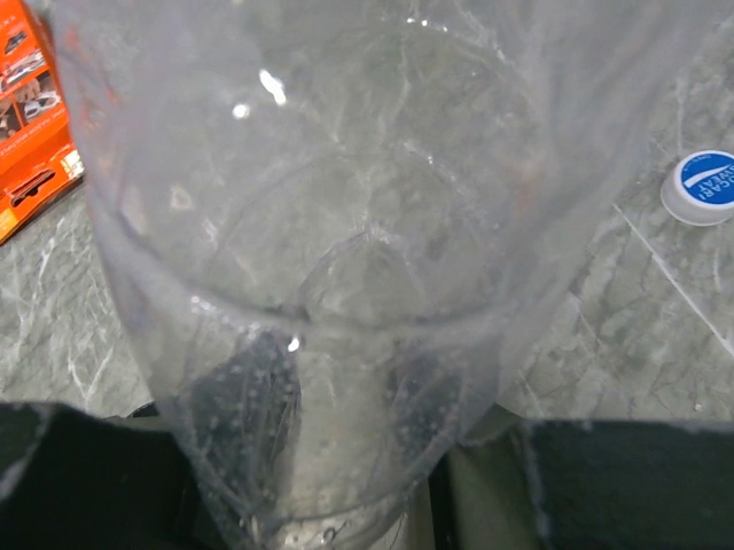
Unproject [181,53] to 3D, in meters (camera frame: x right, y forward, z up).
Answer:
(-0.129, 0.311, 0.157)

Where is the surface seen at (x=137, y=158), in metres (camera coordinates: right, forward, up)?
(-0.152, 0.296, 0.079)

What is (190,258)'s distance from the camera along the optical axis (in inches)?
10.26

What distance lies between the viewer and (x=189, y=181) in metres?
0.280

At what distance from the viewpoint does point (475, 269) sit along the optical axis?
0.240 metres

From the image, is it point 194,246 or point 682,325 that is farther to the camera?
point 194,246

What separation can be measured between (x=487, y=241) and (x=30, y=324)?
275 millimetres

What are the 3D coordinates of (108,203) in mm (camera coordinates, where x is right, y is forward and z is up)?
(-167, 289, 48)

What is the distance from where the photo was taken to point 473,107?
0.846ft

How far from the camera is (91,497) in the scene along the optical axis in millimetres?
44

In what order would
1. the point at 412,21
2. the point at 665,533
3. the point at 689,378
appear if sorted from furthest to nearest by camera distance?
the point at 412,21
the point at 689,378
the point at 665,533

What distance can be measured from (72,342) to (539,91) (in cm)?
30.7

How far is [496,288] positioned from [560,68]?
13.6 cm

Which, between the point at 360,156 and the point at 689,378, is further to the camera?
the point at 360,156

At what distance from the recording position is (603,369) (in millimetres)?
186

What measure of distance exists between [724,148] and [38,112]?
398 millimetres

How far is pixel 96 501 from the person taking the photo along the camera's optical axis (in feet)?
0.147

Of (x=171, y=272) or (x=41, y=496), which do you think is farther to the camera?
(x=171, y=272)

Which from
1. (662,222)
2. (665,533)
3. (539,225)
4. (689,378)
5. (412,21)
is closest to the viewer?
(665,533)

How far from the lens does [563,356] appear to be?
192mm

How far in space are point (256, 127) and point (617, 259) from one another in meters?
0.218

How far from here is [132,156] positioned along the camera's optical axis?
297 millimetres

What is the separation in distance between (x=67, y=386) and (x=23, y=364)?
0.123 feet
